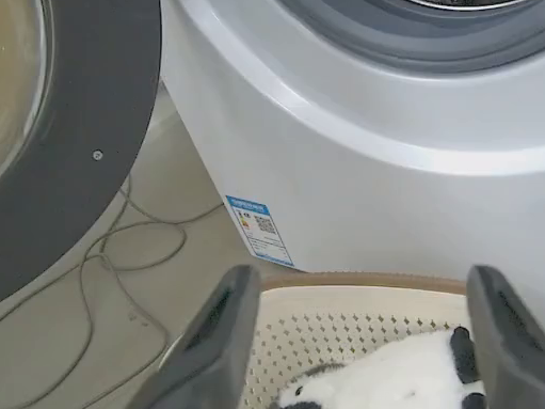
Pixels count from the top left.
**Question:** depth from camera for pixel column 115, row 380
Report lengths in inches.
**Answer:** About 27.4 inches.

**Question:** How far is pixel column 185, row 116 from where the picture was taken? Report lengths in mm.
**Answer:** I'd estimate 609 millimetres.

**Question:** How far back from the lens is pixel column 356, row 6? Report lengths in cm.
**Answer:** Depth: 42.9 centimetres.

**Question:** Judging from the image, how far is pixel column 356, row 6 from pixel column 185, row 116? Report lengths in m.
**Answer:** Best guess: 0.250 metres.

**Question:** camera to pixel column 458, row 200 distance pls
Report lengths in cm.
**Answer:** Depth: 43.4 centimetres.

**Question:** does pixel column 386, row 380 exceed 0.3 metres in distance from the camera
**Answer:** yes

